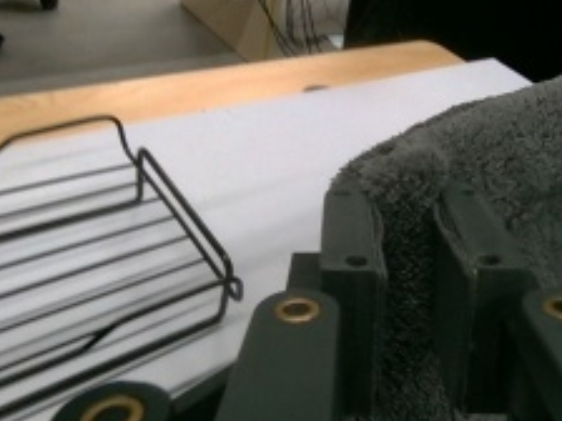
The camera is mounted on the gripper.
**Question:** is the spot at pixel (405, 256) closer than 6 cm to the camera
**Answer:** No

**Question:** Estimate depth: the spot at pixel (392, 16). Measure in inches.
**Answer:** 58.4

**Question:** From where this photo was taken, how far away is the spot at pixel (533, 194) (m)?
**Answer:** 0.128

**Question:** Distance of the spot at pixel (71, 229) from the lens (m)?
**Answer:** 0.340

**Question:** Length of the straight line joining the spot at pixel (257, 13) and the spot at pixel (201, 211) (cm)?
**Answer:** 150.5

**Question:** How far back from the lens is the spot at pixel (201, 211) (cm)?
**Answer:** 36.8

